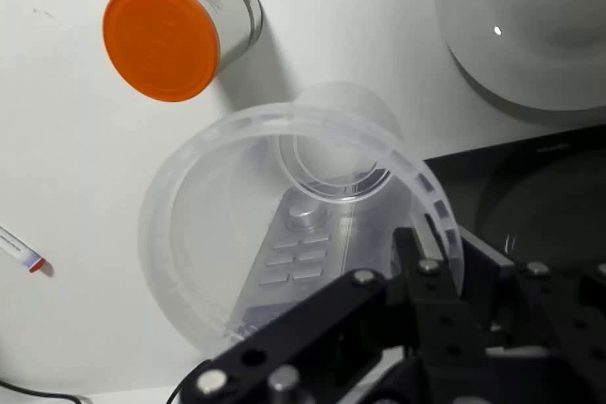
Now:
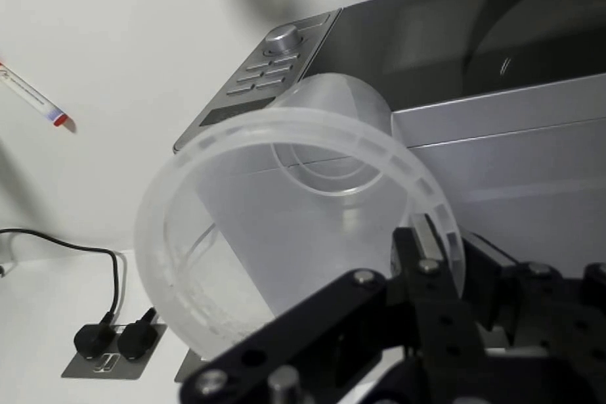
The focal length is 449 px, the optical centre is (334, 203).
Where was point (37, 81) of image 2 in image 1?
[16, 227]
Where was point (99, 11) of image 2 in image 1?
[98, 165]
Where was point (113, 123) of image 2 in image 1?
[98, 267]
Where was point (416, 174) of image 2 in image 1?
moved
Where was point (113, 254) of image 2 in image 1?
[77, 400]
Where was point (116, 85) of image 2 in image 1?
[106, 232]
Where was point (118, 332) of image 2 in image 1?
out of view
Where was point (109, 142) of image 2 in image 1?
[91, 286]
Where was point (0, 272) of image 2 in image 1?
out of view
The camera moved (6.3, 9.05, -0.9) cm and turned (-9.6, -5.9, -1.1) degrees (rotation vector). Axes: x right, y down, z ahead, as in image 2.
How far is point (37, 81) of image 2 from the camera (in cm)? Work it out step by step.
Same point in image 1: (16, 227)
Lens distortion: small
With the camera's turn undone = (16, 227) rotated by (9.6, 5.9, 1.1) degrees = (80, 147)
Parallax in y = 147 - 81 = 66 px
Pixels from centre = 147 - 203 = -56 px
Depth = (focal length · move down - pixels from centre · move ahead) / parallax = (449 · 9.05 - (-56) · (-0.9)) / 66 = (4063.45 - 50.4) / 66 = 4013.05 / 66 = 60.8 cm
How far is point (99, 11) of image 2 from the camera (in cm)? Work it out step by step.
Same point in image 1: (98, 165)
Lens distortion: small
With the camera's turn undone = (98, 165) rotated by (9.6, 5.9, 1.1) degrees = (150, 87)
Parallax in y = 87 - 11 = 76 px
Pixels from centre = 87 - 203 = -116 px
Depth = (focal length · move down - pixels from centre · move ahead) / parallax = (449 · 9.05 - (-116) · (-0.9)) / 76 = (4063.45 - 104.4) / 76 = 3959.05 / 76 = 52.1 cm
